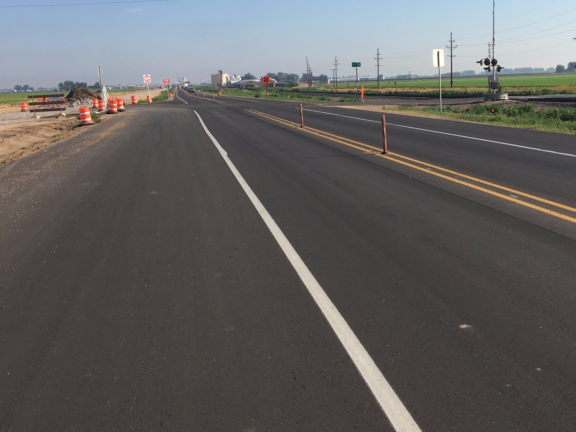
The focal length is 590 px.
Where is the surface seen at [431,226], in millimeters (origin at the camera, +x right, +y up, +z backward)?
(2083, -155, -8482)

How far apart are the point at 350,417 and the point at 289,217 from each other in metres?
5.83

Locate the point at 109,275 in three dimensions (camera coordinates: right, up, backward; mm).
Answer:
(-1999, -665, -7171)

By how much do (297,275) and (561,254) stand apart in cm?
316

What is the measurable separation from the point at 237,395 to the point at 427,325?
5.86ft

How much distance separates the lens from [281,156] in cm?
1742

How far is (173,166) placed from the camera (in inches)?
635

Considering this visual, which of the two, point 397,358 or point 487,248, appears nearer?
point 397,358

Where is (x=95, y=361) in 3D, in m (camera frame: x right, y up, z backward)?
(-1.48, -1.13, -4.99)

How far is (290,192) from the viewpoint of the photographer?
1173 centimetres

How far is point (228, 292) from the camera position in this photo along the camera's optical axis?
633cm

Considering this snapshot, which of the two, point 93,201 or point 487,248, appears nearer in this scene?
point 487,248

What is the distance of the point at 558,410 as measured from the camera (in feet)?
12.1

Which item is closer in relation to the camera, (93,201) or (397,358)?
(397,358)

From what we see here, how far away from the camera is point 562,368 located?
13.7 ft

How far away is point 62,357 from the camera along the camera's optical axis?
513cm

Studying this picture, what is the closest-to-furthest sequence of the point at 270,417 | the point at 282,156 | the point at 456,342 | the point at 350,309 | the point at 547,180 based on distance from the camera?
the point at 270,417 < the point at 456,342 < the point at 350,309 < the point at 547,180 < the point at 282,156

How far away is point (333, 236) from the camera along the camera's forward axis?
8281mm

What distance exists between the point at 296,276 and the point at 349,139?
15690 mm

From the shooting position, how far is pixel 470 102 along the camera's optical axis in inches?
2089

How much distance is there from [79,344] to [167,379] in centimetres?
115

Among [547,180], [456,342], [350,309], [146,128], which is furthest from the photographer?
[146,128]

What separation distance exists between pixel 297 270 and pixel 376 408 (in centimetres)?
306
